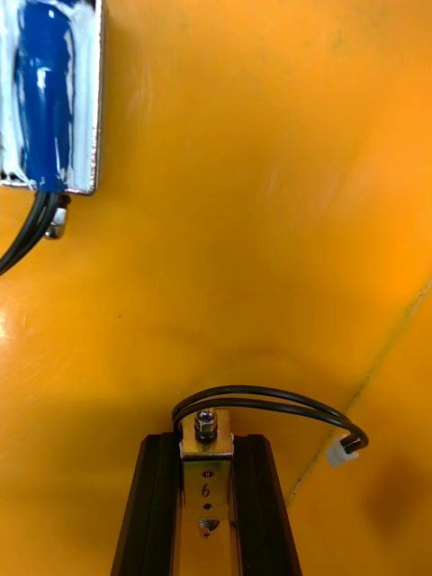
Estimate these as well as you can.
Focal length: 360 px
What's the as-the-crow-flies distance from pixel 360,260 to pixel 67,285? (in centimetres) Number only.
7.4
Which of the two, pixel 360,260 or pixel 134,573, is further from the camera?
pixel 360,260
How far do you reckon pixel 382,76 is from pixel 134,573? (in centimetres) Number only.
10.9
